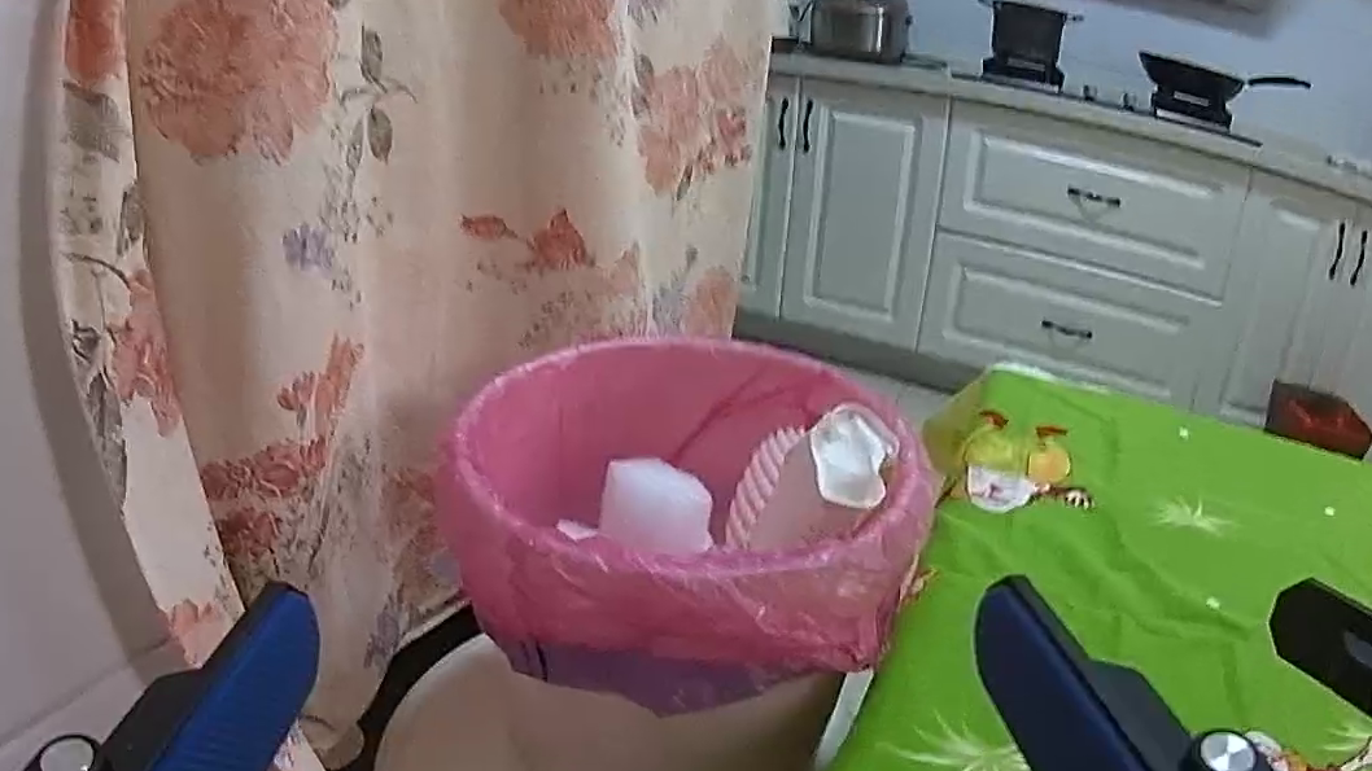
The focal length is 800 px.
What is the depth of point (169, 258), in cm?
30.1
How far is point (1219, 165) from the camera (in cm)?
141.9
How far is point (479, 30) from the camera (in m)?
0.456
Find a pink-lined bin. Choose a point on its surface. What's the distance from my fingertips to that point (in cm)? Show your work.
Where the fingertips would meet: pixel (645, 574), depth ≈ 13.1 cm
Pink-lined bin: pixel (689, 550), depth ≈ 32.4 cm
Ahead = object depth - fingertip depth = 32.4 - 13.1 = 19.3 cm
Right of the fingertips ≈ 1.8 cm
Down from the fingertips ≈ 4.1 cm
Straight-line distance = sqrt(ahead^2 + right^2 + down^2) = sqrt(19.3^2 + 1.8^2 + 4.1^2) = 19.8 cm
